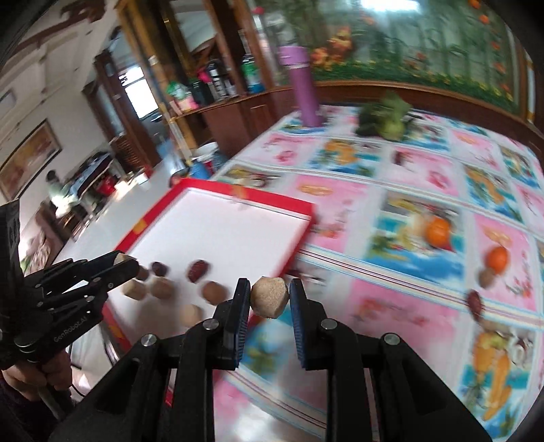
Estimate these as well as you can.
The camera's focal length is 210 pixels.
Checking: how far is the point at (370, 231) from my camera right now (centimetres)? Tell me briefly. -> Seen from the camera, the point at (370, 231) lies at a depth of 22.4cm.
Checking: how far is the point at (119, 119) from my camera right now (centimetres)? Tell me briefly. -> Seen from the camera, the point at (119, 119) lies at a depth of 249.3cm.
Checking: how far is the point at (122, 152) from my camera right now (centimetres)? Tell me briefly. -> Seen from the camera, the point at (122, 152) lies at a depth of 327.3cm.
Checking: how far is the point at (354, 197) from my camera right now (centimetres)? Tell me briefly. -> Seen from the camera, the point at (354, 197) lies at a depth of 26.8cm.
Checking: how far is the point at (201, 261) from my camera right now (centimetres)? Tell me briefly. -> Seen from the camera, the point at (201, 261) lies at a depth of 23.4cm.
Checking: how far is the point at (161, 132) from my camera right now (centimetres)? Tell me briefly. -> Seen from the camera, the point at (161, 132) lies at a depth of 361.9cm.
